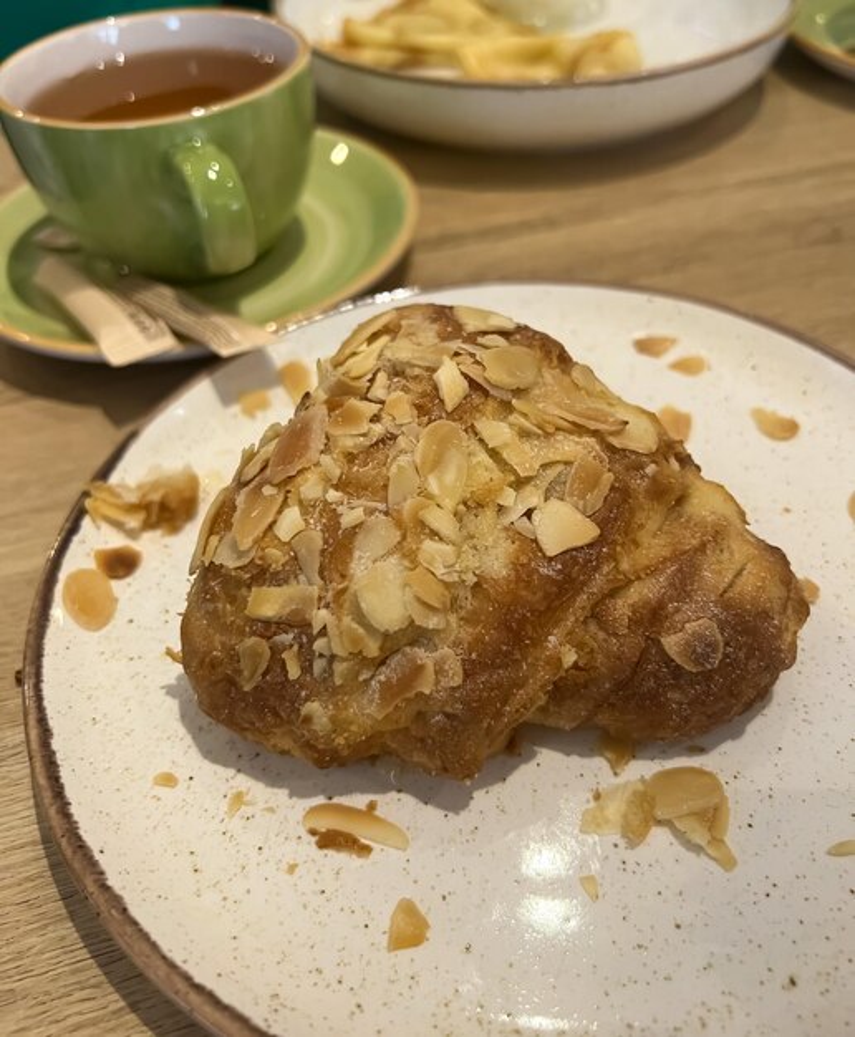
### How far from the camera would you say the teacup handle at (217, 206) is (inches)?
16.0 in

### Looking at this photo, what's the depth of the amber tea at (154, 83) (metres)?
0.452 m

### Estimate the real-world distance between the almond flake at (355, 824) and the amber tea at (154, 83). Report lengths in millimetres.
255 mm

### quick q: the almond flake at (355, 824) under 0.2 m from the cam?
nope

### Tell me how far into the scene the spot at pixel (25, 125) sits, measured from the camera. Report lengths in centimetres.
40.9 cm

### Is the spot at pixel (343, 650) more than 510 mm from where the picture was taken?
nope

